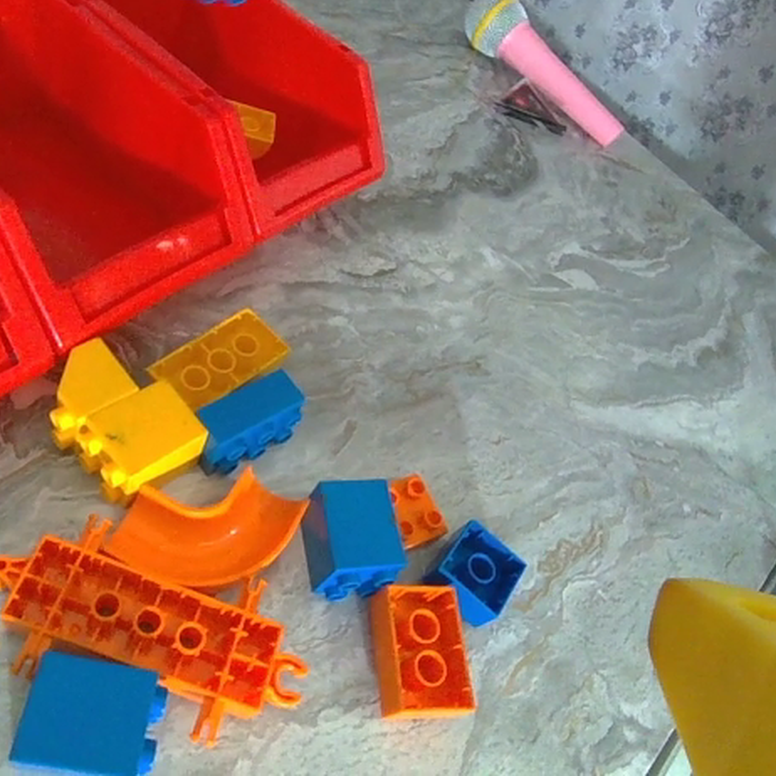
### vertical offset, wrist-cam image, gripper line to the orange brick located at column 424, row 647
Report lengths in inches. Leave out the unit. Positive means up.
-5.7

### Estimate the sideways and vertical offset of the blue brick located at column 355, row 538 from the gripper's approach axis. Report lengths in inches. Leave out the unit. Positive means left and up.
-0.6, -4.1

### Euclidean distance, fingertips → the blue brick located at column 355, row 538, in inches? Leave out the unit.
7.0

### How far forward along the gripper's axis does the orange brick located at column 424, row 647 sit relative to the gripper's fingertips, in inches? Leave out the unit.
4.9

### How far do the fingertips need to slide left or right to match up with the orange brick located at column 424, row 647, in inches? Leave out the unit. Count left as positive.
-1.7

